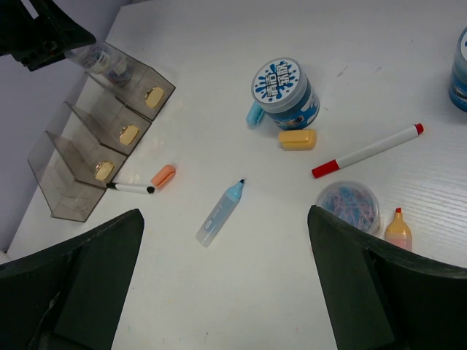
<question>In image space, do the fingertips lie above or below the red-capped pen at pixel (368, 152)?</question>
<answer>The fingertips appear below the red-capped pen at pixel (368, 152) in the camera image.</answer>
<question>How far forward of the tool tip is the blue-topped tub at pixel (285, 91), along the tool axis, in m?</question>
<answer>Approximately 0.195 meters.</answer>
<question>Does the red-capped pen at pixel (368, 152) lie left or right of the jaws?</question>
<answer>Going by the photo, right.</answer>
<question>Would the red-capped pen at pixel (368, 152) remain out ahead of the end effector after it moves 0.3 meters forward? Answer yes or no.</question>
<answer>no</answer>
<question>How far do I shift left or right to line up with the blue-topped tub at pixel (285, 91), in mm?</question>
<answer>Around 62 millimeters right.</answer>
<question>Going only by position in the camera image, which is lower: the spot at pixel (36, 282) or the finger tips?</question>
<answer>In the camera image, the spot at pixel (36, 282) appears lower than the finger tips.</answer>
